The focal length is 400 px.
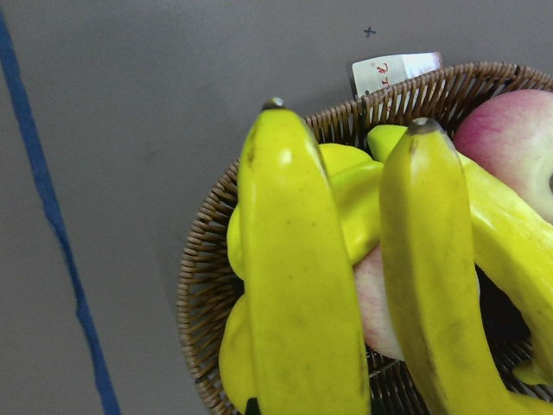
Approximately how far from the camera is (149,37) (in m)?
0.262

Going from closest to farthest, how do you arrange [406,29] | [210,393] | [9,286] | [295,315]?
[295,315], [210,393], [9,286], [406,29]

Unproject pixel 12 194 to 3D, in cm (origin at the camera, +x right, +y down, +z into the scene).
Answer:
(-16.7, -0.7, 25.2)

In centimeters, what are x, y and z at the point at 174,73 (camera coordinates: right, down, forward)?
(-6.8, -8.8, 26.5)

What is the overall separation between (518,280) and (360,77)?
6.22 inches

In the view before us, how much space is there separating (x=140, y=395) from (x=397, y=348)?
0.557 feet

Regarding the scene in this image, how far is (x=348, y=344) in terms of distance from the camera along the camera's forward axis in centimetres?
12.1

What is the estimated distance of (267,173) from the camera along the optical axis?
122mm

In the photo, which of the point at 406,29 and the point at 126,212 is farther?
the point at 406,29

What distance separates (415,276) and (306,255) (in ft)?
0.253

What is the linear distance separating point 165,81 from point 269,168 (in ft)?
0.571

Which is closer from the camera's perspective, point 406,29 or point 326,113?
point 326,113

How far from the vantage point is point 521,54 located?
11.78 inches

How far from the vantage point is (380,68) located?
0.892 ft

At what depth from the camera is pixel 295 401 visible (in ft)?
0.397

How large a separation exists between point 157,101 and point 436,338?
8.44 inches

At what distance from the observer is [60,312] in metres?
0.257

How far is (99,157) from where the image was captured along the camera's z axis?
25.9cm

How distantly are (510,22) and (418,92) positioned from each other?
0.400 ft

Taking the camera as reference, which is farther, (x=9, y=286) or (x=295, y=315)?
(x=9, y=286)

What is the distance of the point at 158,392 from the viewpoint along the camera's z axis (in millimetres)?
265

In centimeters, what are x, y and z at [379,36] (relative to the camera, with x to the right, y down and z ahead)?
(7.3, -12.0, 28.4)

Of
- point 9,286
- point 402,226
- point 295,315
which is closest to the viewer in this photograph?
point 295,315
